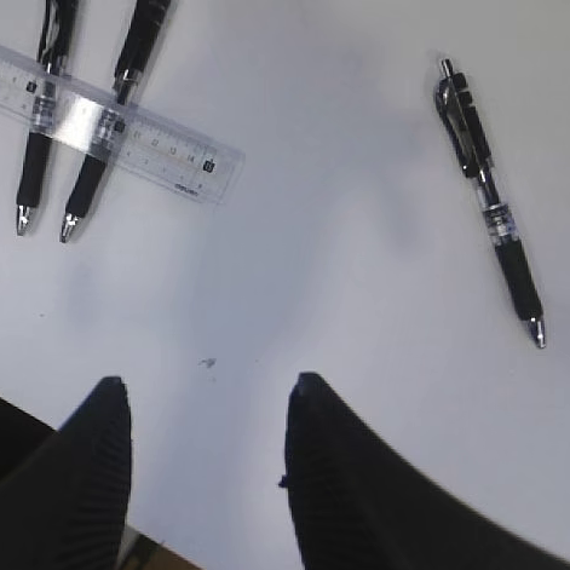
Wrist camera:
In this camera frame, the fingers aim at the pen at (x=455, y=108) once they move up.
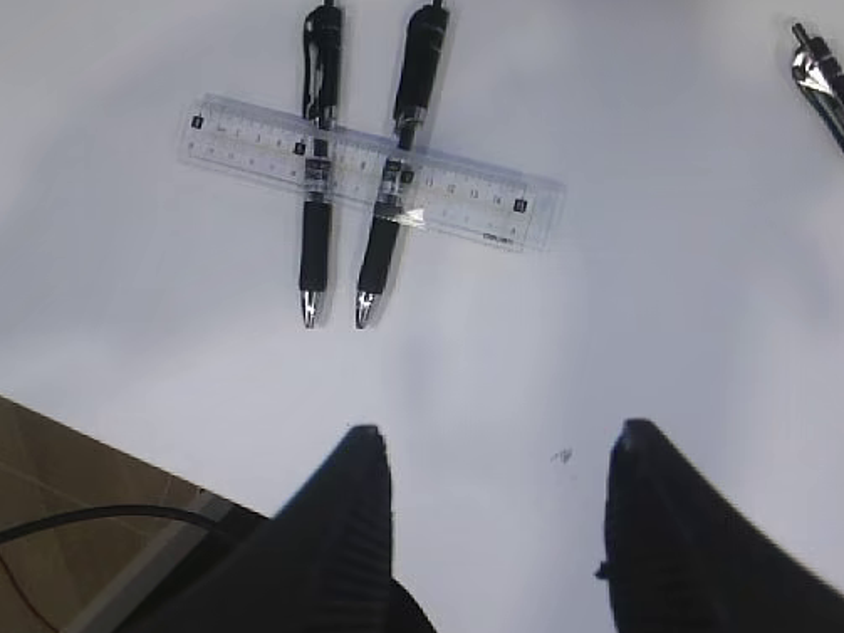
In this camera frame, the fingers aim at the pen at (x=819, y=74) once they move up.
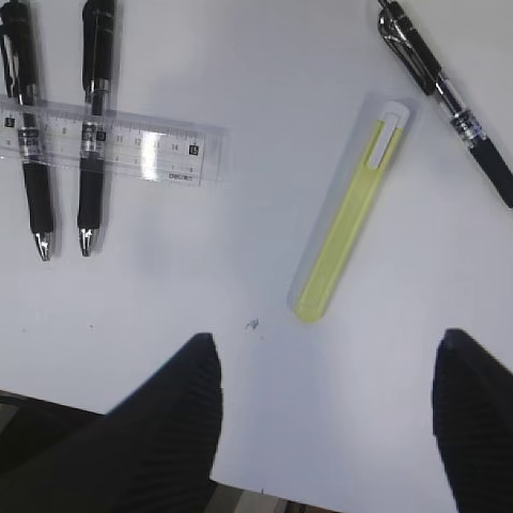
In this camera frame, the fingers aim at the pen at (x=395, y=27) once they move up.
